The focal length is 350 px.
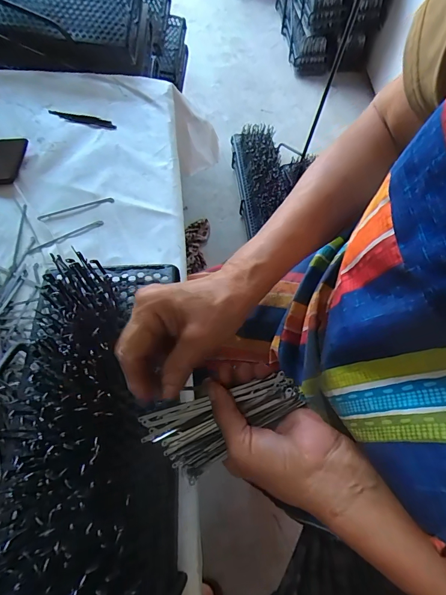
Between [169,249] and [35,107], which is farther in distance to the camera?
[35,107]

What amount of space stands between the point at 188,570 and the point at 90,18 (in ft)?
2.80

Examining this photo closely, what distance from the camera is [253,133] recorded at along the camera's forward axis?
1.24 metres

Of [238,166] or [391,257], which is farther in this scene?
[238,166]

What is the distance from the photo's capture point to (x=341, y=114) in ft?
4.88

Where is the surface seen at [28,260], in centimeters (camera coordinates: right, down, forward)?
(-27.2, -5.2, 49.2)

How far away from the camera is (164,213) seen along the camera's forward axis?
1.742 ft

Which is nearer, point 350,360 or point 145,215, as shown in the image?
point 350,360

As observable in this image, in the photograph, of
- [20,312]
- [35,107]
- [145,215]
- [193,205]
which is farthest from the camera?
[193,205]

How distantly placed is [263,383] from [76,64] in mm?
716

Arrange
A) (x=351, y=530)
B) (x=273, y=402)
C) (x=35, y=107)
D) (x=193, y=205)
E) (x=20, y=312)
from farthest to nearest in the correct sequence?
(x=193, y=205)
(x=35, y=107)
(x=20, y=312)
(x=273, y=402)
(x=351, y=530)

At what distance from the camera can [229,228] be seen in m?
1.19

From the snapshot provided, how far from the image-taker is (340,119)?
4.922 feet

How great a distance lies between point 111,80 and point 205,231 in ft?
1.83

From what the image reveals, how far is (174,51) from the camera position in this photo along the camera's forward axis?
3.089 ft

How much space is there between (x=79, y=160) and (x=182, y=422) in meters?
0.47

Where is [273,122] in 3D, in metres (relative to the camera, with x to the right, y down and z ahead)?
(0.205, -0.708, 1.422)

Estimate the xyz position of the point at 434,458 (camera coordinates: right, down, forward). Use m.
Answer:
(0.113, 0.086, 0.188)

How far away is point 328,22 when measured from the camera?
1452 millimetres

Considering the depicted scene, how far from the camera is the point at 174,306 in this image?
252 mm

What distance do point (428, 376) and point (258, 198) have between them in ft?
3.13

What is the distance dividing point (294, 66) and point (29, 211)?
1.51 metres

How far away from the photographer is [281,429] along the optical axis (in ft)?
0.92
